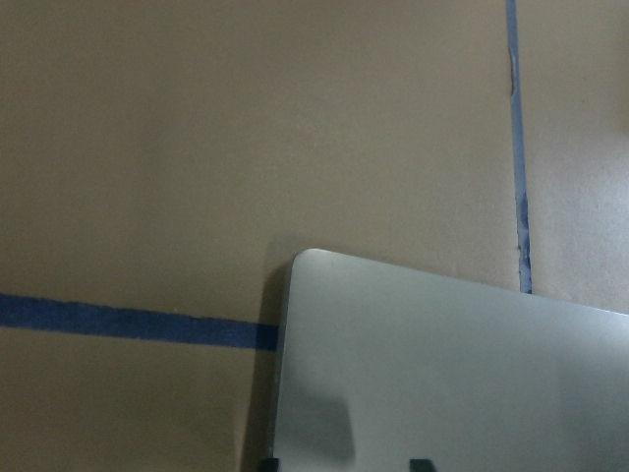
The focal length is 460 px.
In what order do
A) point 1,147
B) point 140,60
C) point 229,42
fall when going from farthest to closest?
1. point 229,42
2. point 140,60
3. point 1,147

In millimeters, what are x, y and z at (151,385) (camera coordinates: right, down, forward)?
(-55, 49, 153)

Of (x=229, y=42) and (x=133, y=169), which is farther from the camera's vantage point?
(x=229, y=42)

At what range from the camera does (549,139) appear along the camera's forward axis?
0.294 m

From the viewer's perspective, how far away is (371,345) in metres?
0.191

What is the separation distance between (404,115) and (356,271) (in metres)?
0.092

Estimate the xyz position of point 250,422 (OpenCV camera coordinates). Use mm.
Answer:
(-24, 67, 166)

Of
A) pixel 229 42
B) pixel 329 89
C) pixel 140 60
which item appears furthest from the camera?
pixel 329 89

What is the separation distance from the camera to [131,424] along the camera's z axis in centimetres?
14.8

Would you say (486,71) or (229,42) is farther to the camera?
(486,71)

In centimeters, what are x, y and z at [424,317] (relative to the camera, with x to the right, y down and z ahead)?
(4.9, 3.6, 20.7)

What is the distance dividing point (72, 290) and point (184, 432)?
60mm

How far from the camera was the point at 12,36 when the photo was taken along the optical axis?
15.3 centimetres

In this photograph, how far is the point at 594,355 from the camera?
0.261 meters

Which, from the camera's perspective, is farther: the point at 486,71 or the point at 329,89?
the point at 486,71

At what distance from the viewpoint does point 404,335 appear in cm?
20.0

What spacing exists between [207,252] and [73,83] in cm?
7.5

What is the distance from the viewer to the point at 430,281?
213 millimetres

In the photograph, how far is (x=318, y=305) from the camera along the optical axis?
182mm

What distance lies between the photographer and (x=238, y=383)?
167 mm

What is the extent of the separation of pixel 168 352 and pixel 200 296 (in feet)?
0.072

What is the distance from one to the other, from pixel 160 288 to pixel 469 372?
0.144 metres

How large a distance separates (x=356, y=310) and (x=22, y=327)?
11.8 centimetres
